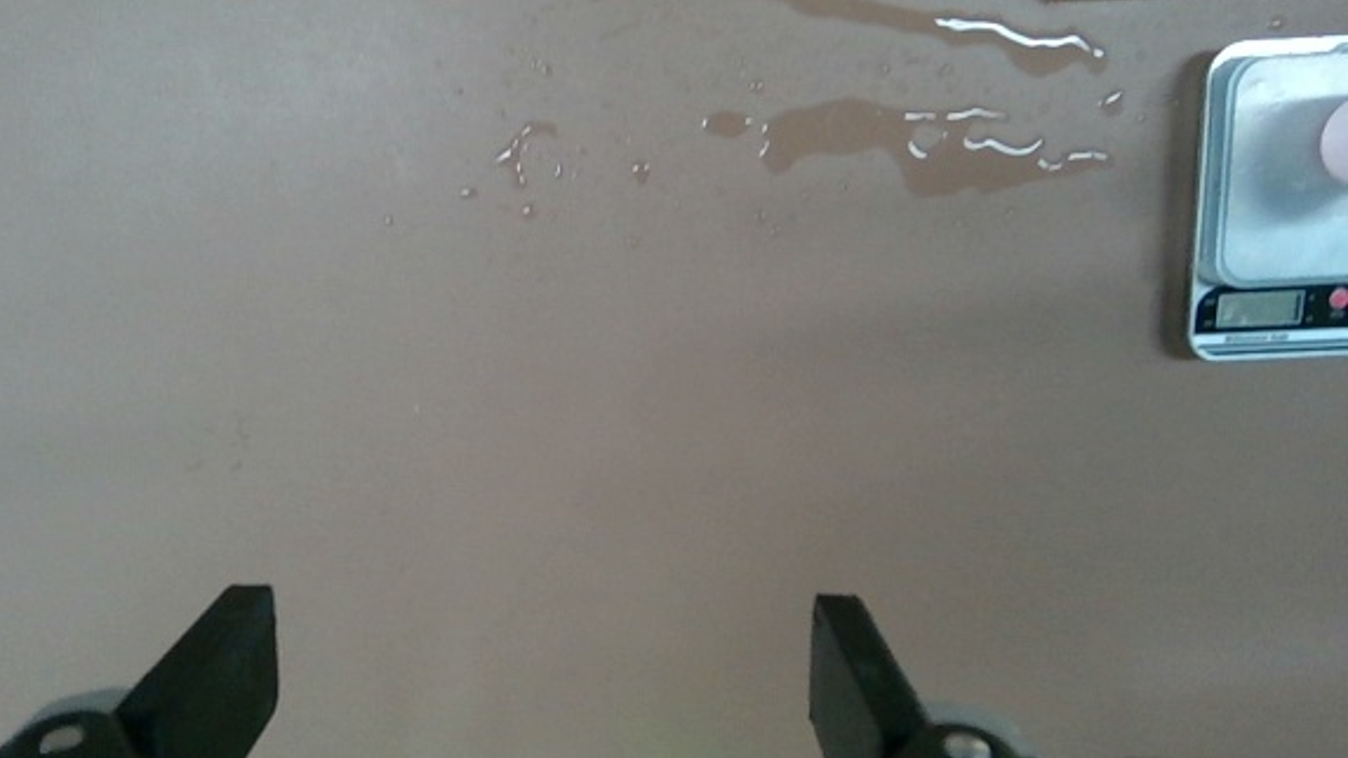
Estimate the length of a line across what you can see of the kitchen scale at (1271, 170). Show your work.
True size ≈ 20.3 cm
Edge pixels: (1268, 41), (1268, 356)
Size in pixels = 356 − 41 = 315 px
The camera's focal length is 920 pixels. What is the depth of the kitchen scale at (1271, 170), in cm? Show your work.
Depth = focal length × true size ÷ size in pixels = 920 × 20.3 ÷ 315 = 59.3 cm
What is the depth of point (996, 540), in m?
0.65
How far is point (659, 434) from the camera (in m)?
0.64
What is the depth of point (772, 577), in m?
0.66
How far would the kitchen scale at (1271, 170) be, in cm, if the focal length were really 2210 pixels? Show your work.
Depth = focal length × true size ÷ size in pixels = 2210 × 20.3 ÷ 315 = 142.4 cm
